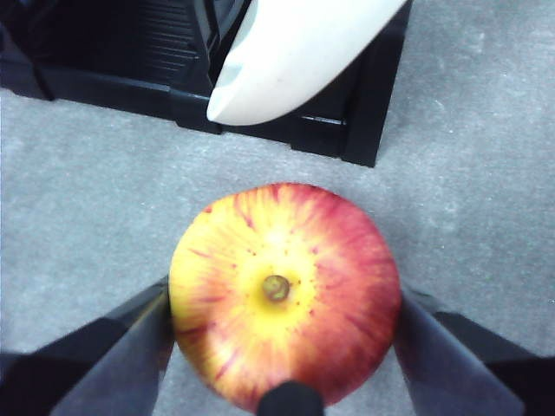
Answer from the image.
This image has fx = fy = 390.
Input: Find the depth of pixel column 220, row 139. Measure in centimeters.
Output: 20.2 centimeters
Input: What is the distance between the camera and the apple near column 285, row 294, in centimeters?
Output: 10.1 centimeters
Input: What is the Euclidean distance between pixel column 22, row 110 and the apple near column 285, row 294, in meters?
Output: 0.203 meters
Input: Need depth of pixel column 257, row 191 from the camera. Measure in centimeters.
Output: 11.5 centimeters
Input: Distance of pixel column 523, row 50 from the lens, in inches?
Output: 8.4 inches
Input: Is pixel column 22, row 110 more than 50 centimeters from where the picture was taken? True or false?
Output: false
